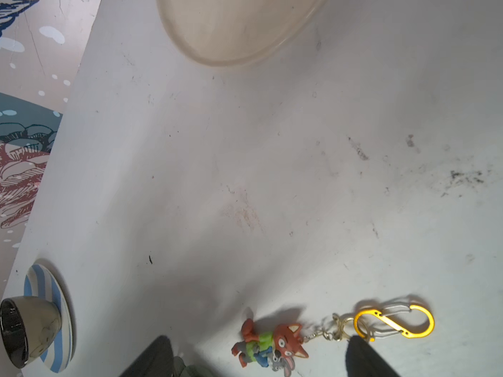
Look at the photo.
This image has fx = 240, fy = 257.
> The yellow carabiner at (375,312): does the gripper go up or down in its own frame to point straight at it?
down
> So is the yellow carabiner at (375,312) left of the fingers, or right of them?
right
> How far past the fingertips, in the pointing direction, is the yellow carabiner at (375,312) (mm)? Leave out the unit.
71
